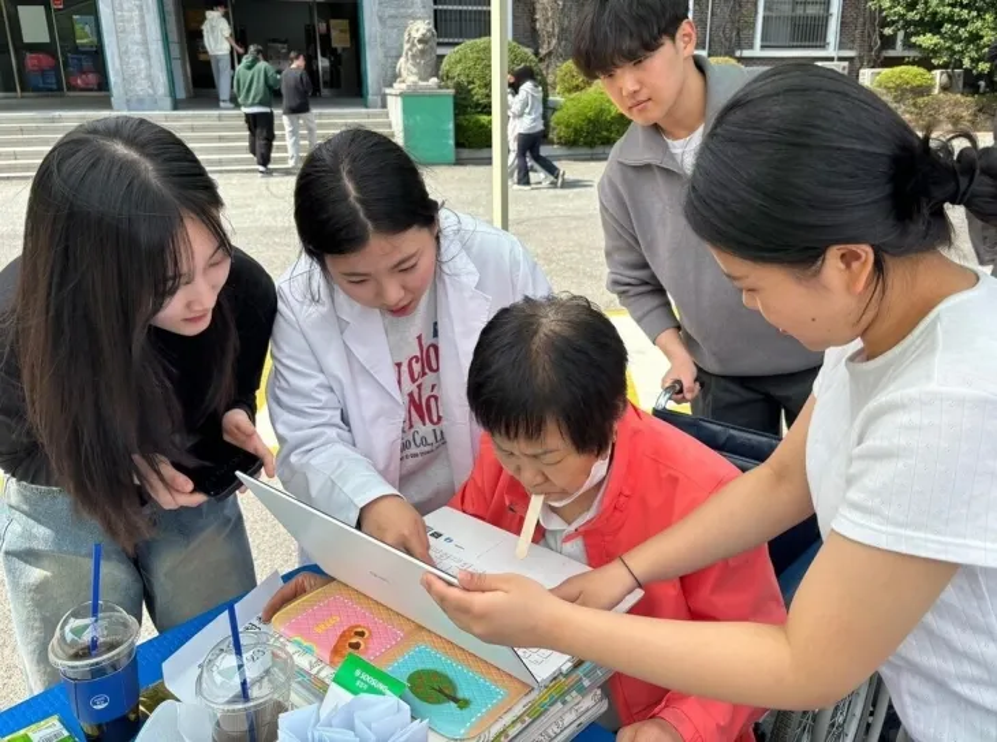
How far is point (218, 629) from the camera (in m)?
1.167
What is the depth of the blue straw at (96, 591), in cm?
115.2
